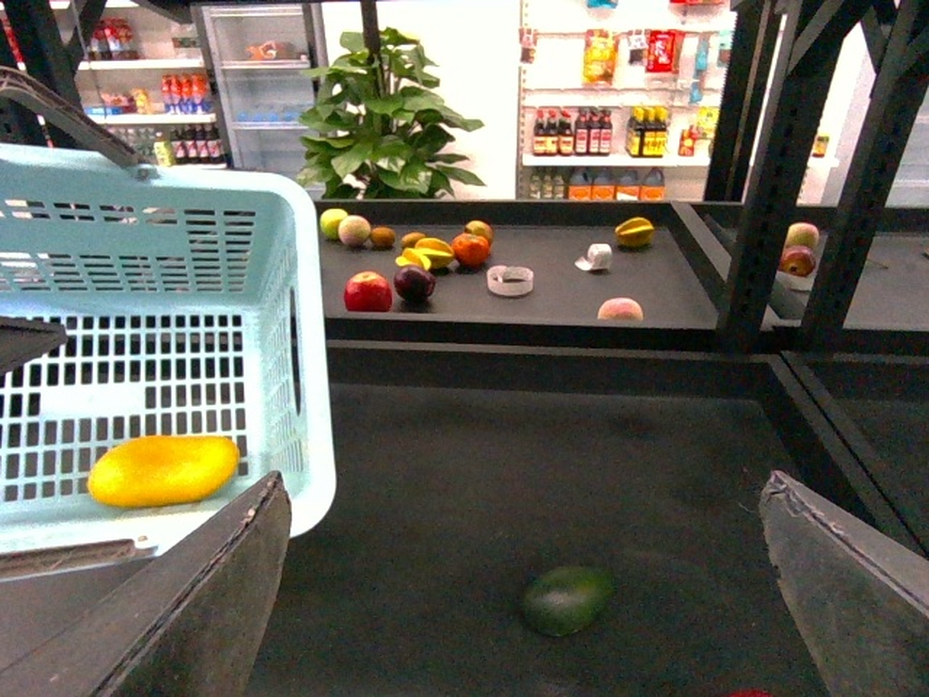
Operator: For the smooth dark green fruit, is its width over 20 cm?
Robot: no
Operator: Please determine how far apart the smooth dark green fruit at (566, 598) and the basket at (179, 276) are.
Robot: 46.0 cm
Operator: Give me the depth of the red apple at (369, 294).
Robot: 113.7 cm
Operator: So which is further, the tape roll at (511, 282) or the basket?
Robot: the tape roll
